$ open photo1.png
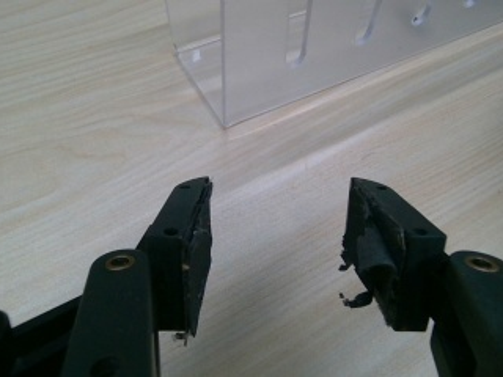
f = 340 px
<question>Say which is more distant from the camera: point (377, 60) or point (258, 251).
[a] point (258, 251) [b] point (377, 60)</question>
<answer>[b]</answer>
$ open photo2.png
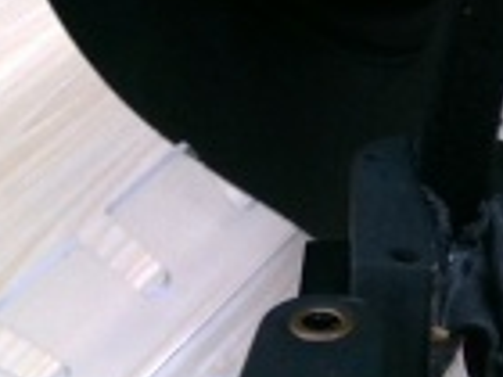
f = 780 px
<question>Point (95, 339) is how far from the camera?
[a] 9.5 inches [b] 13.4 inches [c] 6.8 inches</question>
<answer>[a]</answer>
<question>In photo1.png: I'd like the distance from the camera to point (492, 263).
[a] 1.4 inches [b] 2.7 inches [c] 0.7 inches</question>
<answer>[b]</answer>
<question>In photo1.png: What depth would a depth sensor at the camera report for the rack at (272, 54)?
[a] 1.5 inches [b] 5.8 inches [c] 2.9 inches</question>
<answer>[b]</answer>
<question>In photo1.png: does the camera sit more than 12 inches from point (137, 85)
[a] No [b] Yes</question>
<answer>[a]</answer>
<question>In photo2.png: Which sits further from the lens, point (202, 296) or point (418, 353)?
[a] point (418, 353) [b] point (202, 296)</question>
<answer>[b]</answer>
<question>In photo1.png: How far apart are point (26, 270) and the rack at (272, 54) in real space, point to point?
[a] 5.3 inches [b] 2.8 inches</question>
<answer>[a]</answer>
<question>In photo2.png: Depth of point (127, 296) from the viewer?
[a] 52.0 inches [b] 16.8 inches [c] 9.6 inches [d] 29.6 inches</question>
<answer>[c]</answer>
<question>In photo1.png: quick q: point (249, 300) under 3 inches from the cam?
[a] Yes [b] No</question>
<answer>[b]</answer>
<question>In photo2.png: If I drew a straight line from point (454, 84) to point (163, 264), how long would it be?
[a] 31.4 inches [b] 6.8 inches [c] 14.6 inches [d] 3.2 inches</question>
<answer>[b]</answer>
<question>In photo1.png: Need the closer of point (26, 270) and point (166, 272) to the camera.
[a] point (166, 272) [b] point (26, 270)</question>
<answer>[a]</answer>
